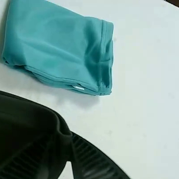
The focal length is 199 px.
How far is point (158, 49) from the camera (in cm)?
41.4
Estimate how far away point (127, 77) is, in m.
0.361
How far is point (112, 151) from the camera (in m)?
0.312
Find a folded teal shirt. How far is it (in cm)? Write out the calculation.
Location: (60, 48)
Edges: (4, 33), (113, 58)
Span in pixels = sqrt((113 - 4)^2 + (58 - 33)^2) = 112 px
Physical span ≈ 15.6 cm
Distance from the camera = focal length * physical span / span in pixels = 199 * 15.6 / 112 = 27.7 cm
